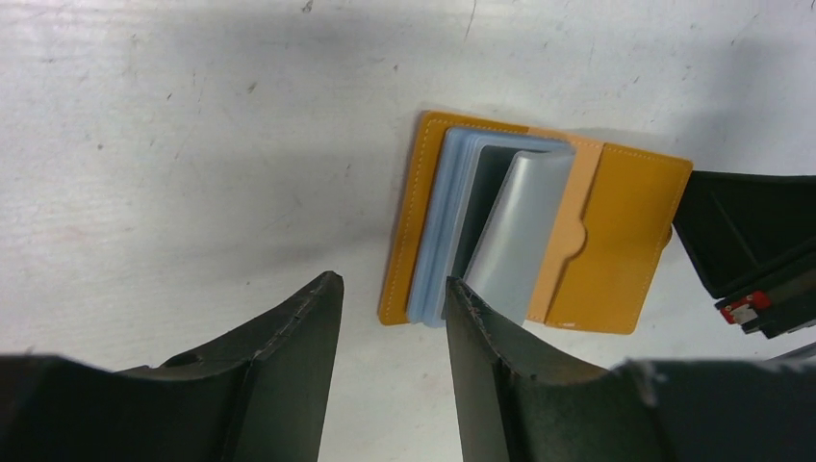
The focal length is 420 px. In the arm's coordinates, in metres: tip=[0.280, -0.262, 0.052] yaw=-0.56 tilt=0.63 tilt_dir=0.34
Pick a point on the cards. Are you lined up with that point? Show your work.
Cards: at (500, 226)
Spot straight below the gripper: (355, 239)
Gap right in the image ≈ 0.062 m
Gap up in the image ≈ 0.005 m
Image right, in the arm's axes = (cos(yaw), sin(yaw)) = (cos(-0.56), sin(-0.56)) = (0.847, -0.531)
Image up, in the arm's axes = (-sin(yaw), cos(yaw)) = (0.531, 0.847)
Move = gap right × image right + gap up × image up = 0.062 × (0.847, -0.531) + 0.005 × (0.531, 0.847) = (0.055, -0.029) m
Goal = tip + move = (0.280, -0.262) + (0.055, -0.029) = (0.335, -0.291) m
Distance to move = √(0.055² + (-0.029)²) = 0.062 m
Lined up (within 0.02 m)? 0.062 ≥ 0.02, so no
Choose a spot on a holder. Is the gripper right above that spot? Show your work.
Holder: at (625, 236)
Spot straight below the gripper: (355, 239)
Gap right in the image ≈ 0.144 m
Gap up in the image ≈ -0.013 m
Image right, in the arm's axes = (cos(yaw), sin(yaw)) = (cos(-0.56), sin(-0.56)) = (0.847, -0.531)
Image up, in the arm's axes = (-sin(yaw), cos(yaw)) = (0.531, 0.847)
Move = gap right × image right + gap up × image up = 0.144 × (0.847, -0.531) + (-0.013) × (0.531, 0.847) = (0.115, -0.087) m
Goal = tip + move = (0.280, -0.262) + (0.115, -0.087) = (0.395, -0.349) m
Distance to move = √(0.115² + (-0.087)²) = 0.144 m
Lined up (within 0.02 m)? 0.144 ≥ 0.02, so no
